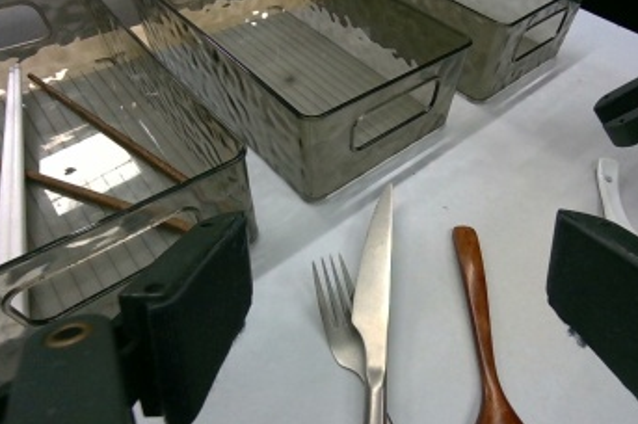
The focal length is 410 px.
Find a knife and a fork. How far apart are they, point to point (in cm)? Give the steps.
Knife: at (372, 291), depth ~ 22.9 cm
Fork: at (345, 339), depth ~ 22.2 cm
Difference in the image plane ~ 2.9 cm
Depth difference = 22.9 - 22.2 = 0.7 cm
Total distance = sqrt(difference in the image plane**2 + depth difference**2) = sqrt(2.9**2 + 0.7**2) = 3.0 cm
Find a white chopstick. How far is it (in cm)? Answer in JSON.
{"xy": [10, 218], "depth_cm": 24.0}
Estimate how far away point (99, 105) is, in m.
0.33
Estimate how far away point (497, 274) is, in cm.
26.0
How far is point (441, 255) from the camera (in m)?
0.27
